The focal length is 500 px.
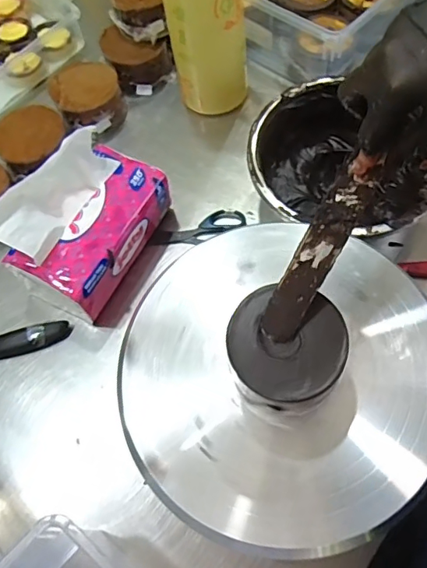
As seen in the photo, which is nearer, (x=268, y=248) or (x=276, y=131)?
(x=268, y=248)

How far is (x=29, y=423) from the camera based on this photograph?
1.925 ft

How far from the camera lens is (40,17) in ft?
2.74

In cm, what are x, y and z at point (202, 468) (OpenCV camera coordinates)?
(-0.9, 15.2, 42.4)

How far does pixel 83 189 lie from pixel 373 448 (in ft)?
1.32

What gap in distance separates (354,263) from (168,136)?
383 mm

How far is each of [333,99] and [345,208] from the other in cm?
31.3

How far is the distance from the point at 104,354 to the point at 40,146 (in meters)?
0.28

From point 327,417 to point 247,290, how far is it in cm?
14.0

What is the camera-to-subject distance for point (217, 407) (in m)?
0.44

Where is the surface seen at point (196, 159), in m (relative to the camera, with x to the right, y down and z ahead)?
(-0.023, -0.179, 0.721)

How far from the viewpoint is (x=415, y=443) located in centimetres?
41.2

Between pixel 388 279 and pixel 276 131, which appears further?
pixel 276 131

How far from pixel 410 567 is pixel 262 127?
507mm

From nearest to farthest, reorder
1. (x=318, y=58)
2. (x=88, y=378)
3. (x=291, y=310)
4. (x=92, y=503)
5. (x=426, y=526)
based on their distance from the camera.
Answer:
(x=291, y=310), (x=426, y=526), (x=92, y=503), (x=88, y=378), (x=318, y=58)

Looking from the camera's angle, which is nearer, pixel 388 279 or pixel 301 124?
pixel 388 279

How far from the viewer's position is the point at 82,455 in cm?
56.6

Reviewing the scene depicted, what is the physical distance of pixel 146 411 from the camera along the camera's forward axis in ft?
1.47

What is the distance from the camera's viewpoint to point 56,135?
67.0 cm

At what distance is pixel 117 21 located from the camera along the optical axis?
0.72 meters

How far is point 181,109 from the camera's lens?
0.75 metres

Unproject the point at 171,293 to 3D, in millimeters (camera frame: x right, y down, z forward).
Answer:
(-40, 9, 498)

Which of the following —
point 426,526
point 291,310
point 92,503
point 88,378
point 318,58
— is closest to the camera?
point 291,310
